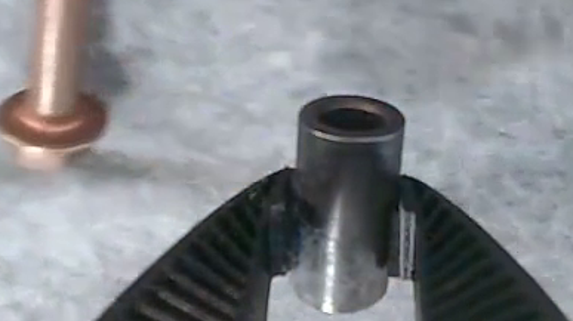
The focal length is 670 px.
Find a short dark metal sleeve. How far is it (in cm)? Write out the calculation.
Position in the image: (347, 179)
Edges: (337, 312), (353, 96)
Size in the image = sqrt((353 - 337)^2 + (312 - 96)^2) = 217 px
True size: about 3.7 cm
Depth = focal length * true size / size in the image = 670 * 3.7 / 217 = 11.4 cm
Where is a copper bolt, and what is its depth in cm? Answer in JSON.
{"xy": [51, 120], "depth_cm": 14.0}
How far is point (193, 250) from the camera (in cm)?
10.2
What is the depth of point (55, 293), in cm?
18.5
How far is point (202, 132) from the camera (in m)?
0.15
